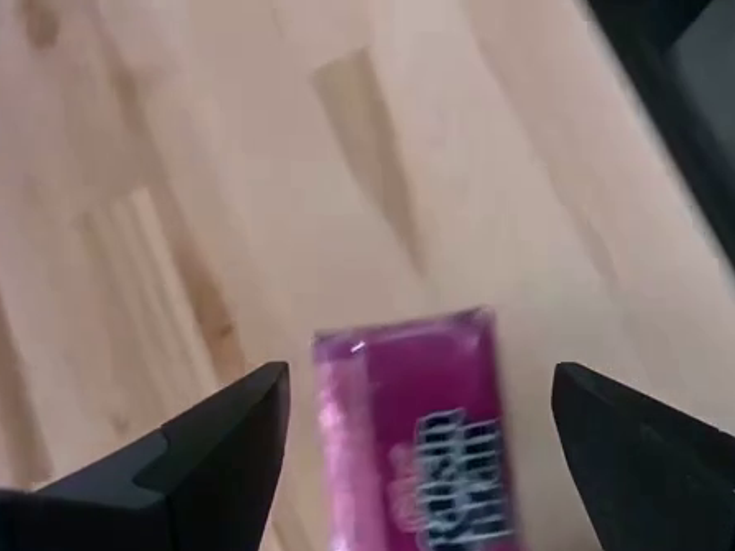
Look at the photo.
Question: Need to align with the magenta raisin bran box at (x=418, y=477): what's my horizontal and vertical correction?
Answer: 0.1cm left, 2.5cm down.

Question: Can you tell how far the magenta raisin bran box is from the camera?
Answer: 12.2cm.

